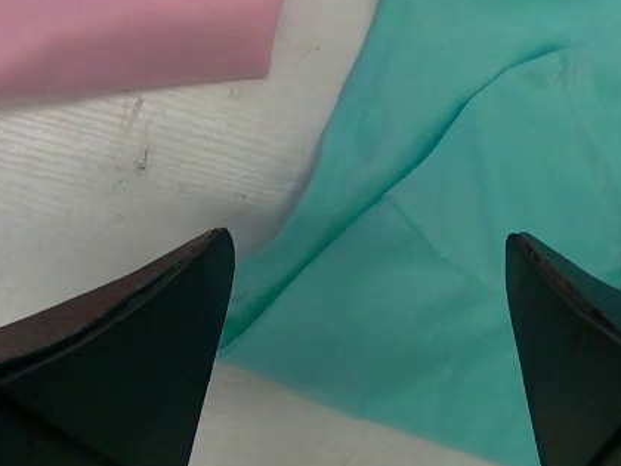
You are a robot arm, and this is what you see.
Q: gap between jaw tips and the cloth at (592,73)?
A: Distance is 21.4 centimetres.
